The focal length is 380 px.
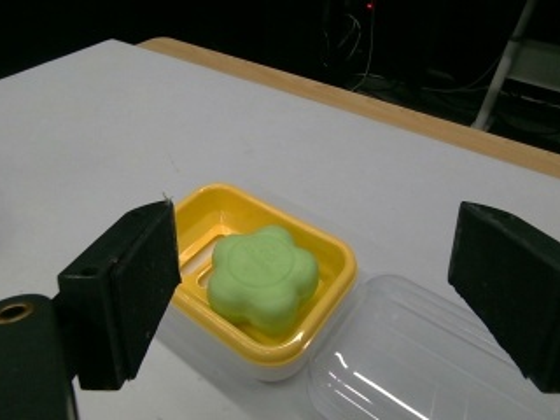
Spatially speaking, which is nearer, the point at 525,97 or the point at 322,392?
the point at 322,392

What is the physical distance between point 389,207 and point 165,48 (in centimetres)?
49.0

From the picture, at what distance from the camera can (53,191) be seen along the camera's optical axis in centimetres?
33.4

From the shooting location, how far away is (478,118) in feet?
5.013

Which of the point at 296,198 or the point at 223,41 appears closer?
the point at 296,198

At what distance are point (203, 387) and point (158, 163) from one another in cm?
22.1

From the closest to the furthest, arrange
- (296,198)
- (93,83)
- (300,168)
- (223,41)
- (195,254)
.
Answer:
(195,254), (296,198), (300,168), (93,83), (223,41)

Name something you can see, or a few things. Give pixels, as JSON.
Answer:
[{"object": "clear plastic lid", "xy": [426, 359]}]

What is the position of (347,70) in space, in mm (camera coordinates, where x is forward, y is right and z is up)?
(1747, 310, 641)

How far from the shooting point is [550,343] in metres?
0.068

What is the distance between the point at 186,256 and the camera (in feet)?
0.877

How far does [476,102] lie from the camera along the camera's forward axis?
1732 mm

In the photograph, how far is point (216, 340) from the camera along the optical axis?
0.687 ft

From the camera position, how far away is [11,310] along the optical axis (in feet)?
0.208

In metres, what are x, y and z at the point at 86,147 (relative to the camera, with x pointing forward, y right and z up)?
(0.383, -0.195, 0.063)

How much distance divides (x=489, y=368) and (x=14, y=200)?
14.93 inches

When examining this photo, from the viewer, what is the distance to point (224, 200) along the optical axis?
285 mm

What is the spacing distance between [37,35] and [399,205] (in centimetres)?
73.7
